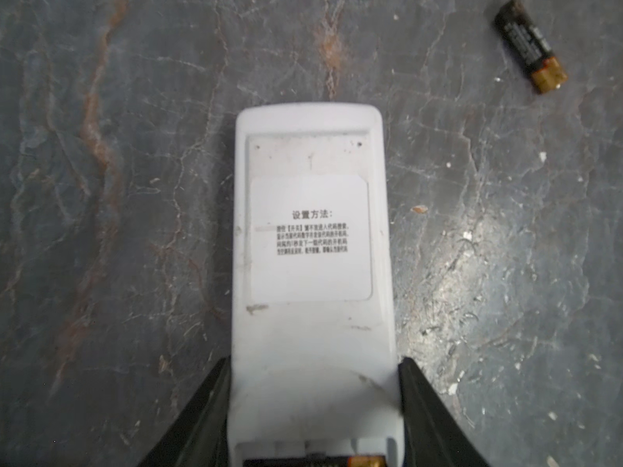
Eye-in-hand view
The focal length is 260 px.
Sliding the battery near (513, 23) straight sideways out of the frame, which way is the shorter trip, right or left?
Right.
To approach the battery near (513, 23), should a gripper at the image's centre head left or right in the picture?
Right.
